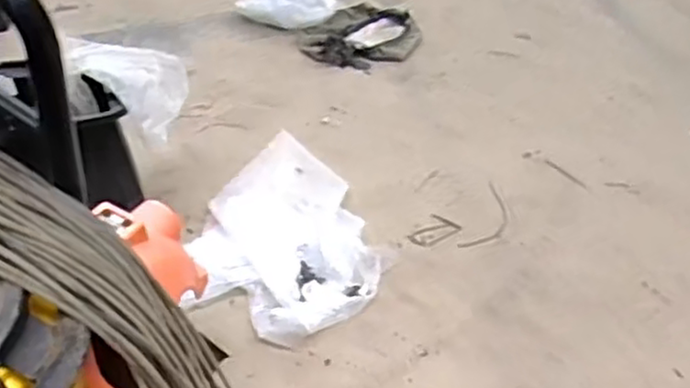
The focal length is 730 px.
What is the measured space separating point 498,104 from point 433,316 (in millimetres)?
597

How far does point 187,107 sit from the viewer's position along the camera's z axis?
167.4cm

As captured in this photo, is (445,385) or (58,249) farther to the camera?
(445,385)

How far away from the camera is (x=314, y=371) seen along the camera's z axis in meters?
1.047

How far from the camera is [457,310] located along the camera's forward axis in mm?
1131

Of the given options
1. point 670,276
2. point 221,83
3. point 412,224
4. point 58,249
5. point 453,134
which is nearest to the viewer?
point 58,249

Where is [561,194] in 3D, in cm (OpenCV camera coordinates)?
(38.3, 0.0, 130.3)

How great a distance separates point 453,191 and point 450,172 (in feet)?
0.185

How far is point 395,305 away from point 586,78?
77.2cm

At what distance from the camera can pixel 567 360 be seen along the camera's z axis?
1.020 m

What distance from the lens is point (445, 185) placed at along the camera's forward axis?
53.52 inches

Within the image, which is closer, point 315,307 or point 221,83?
point 315,307

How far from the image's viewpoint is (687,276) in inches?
44.05

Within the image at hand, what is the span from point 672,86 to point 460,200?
55.7cm

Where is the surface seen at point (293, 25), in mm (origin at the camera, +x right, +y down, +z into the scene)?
(-137, -445, 1928)

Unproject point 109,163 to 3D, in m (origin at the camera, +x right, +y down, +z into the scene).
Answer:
(-0.381, -0.049, 1.168)

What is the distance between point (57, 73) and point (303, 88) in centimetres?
131.4

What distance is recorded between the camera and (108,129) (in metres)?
1.162

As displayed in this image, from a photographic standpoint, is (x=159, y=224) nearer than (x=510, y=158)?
Yes

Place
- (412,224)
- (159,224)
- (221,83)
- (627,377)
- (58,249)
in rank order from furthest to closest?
(221,83), (412,224), (627,377), (159,224), (58,249)

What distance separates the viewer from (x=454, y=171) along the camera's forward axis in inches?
54.91

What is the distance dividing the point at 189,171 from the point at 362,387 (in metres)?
0.686

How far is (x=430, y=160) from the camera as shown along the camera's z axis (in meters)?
1.435
